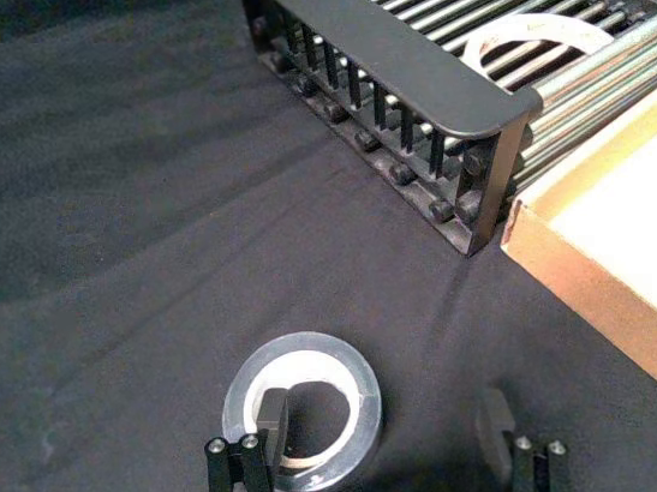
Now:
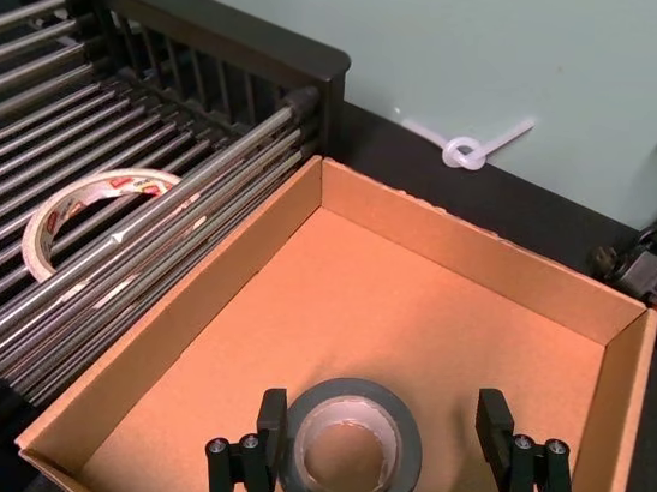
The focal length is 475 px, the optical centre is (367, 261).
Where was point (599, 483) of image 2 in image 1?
out of view
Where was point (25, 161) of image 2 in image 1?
[437, 3]
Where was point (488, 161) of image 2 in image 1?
out of view
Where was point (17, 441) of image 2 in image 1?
[519, 197]
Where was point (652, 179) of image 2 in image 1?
out of view
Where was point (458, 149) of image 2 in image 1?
out of view
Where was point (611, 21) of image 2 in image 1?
out of view
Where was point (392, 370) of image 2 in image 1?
out of view
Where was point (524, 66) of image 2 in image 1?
out of view
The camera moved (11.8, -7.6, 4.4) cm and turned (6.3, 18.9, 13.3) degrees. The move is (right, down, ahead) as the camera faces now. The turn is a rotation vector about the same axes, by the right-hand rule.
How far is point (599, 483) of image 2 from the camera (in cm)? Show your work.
In image 1: out of view, so can't triangulate
Depth by eye ~ 18.4 cm
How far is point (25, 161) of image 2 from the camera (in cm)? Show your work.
In image 1: (437, 3)
Lens distortion: small
Corrected for the turn = (437, 3) rotated by (-6.3, -18.9, -13.3) degrees = (226, 71)
Shift in x = 226 - 25 = 201 px
Pixels from centre = 226 - 367 = -141 px
Depth = (focal length * move right - pixels from centre * move ahead) / shift = (475 * 11.8 - (-141) * 4.4) / 201 = (5605 - (-620.4)) / 201 = 6225.4 / 201 = 31.0 cm
